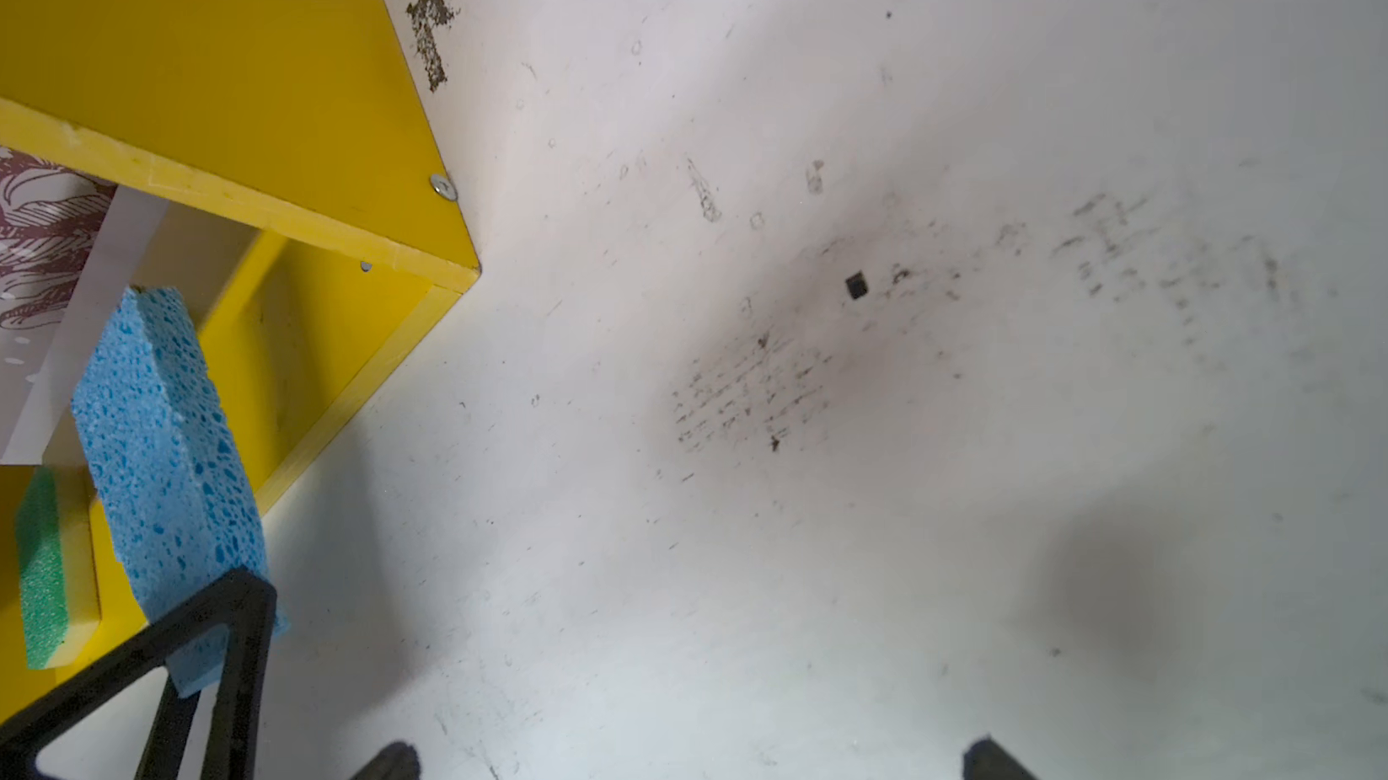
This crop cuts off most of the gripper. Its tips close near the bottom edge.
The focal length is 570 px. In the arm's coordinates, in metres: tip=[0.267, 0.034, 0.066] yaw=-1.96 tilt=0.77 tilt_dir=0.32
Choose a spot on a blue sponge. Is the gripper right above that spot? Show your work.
Blue sponge: pixel (158, 441)
Going straight down, the gripper lands at: (807, 678)
Gap right in the image ≈ -0.198 m
Gap up in the image ≈ 0.060 m
Image right, in the arm's axes = (cos(yaw), sin(yaw)) = (cos(-1.96), sin(-1.96)) = (-0.379, -0.925)
Image up, in the arm's axes = (-sin(yaw), cos(yaw)) = (0.925, -0.379)
Move = gap right · image right + gap up · image up = -0.198 · (-0.379, -0.925) + 0.060 · (0.925, -0.379) = (0.131, 0.160) m
New position = tip + move = (0.267, 0.034) + (0.131, 0.160) = (0.398, 0.194) m
Length of the move = √(0.131² + 0.160²) = 0.207 m
Lined up (within 0.02 m)? 0.207 ≥ 0.02, so no
